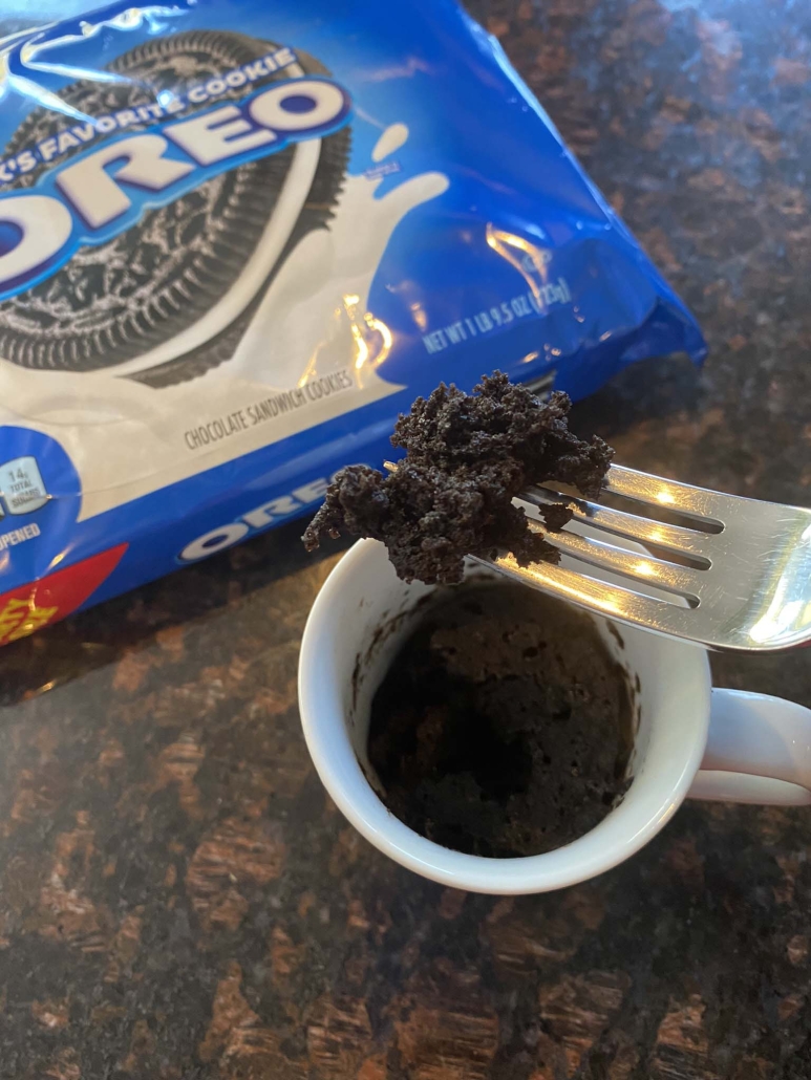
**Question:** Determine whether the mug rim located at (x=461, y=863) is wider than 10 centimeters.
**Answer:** no

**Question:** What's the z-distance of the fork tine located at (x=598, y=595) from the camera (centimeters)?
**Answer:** I'd say 16.1 centimeters.

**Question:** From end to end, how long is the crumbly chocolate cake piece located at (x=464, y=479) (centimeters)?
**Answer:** Somewhere around 5.4 centimeters.

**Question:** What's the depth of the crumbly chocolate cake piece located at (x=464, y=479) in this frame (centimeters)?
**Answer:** Its depth is about 15.3 centimeters.

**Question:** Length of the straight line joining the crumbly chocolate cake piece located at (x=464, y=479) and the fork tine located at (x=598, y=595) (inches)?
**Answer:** It's about 1.3 inches.

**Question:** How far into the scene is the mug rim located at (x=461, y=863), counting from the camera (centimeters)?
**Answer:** I'd say 15.3 centimeters.

